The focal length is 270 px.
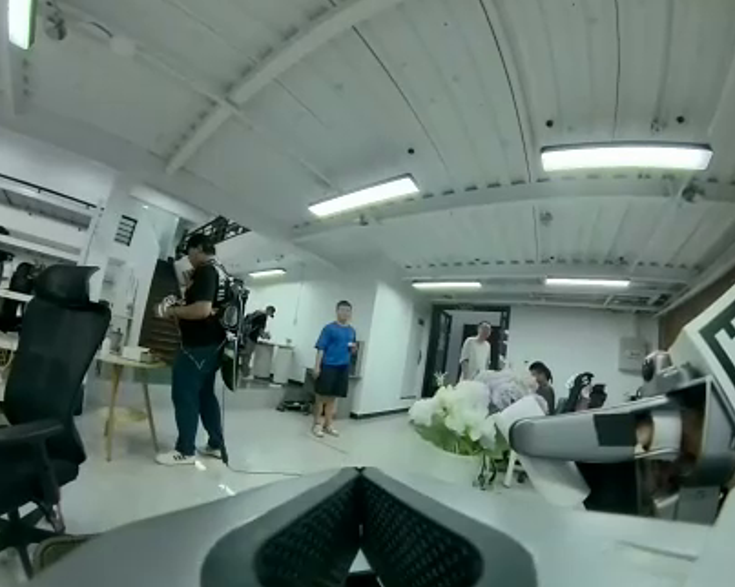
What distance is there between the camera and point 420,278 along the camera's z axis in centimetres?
495.7

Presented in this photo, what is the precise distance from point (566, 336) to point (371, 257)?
3840 millimetres

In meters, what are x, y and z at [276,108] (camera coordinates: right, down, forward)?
(-0.748, -1.582, 2.101)

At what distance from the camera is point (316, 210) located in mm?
2857

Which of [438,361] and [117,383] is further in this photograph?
[438,361]

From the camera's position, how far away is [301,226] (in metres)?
4.13

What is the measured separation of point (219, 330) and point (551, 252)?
13.775ft

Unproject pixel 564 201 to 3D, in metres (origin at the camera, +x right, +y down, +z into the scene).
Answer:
(1.888, -0.948, 2.342)

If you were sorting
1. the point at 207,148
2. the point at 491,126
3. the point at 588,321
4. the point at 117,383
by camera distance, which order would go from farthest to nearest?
the point at 588,321, the point at 207,148, the point at 491,126, the point at 117,383

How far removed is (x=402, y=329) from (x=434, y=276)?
1144 mm

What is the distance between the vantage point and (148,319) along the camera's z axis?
4504 millimetres

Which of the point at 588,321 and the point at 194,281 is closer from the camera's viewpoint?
the point at 194,281

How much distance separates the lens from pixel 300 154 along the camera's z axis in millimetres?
2668

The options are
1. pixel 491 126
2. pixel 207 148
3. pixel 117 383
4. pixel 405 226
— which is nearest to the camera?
pixel 117 383

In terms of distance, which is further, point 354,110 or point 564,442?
point 354,110

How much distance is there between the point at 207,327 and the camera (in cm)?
175.8

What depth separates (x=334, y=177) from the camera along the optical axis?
2991 millimetres

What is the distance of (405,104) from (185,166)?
264.0 cm

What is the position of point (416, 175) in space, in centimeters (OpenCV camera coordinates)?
(49.8, -121.3, 275.9)

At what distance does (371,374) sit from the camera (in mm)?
4457

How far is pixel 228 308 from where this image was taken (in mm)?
1855

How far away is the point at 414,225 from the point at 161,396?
3924 mm

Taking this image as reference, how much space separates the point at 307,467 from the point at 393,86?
3.08m
